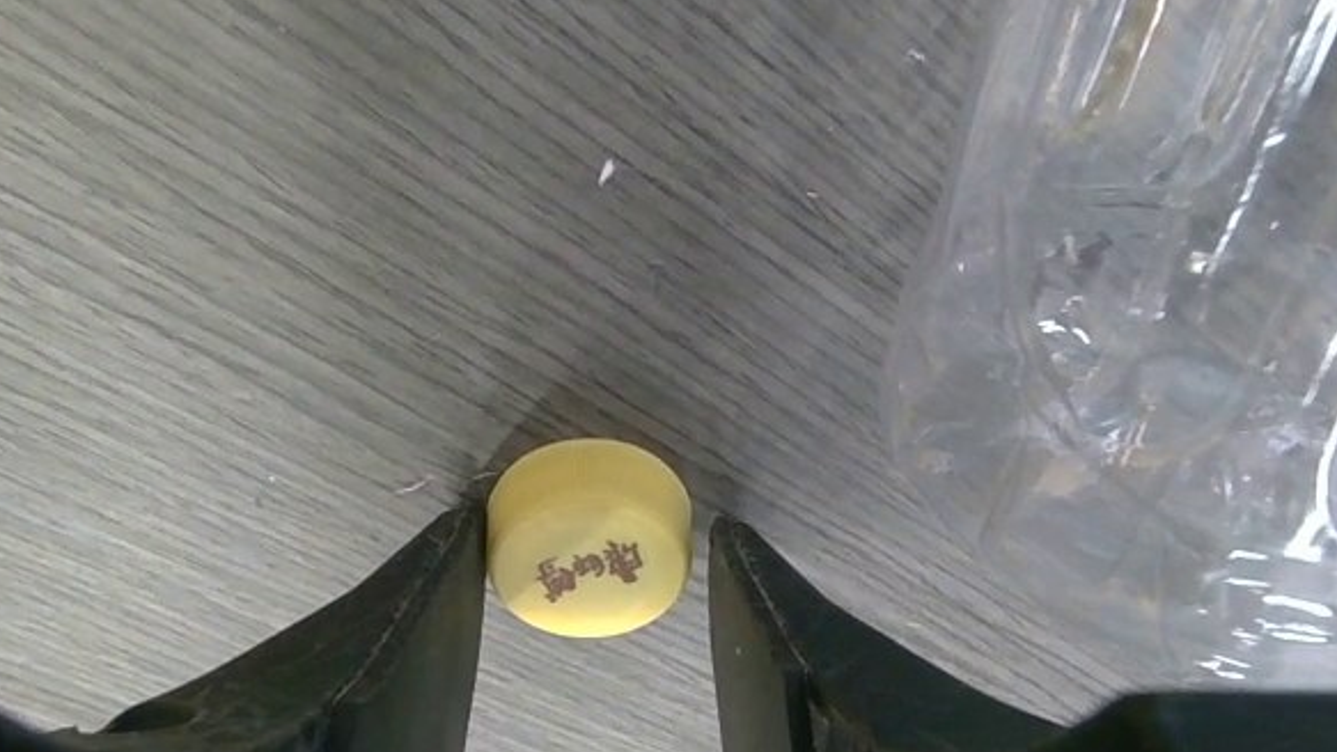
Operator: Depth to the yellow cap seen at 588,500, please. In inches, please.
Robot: Looks like 5.3 inches.
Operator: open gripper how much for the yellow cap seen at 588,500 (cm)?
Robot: Best guess: 2.8 centimetres.
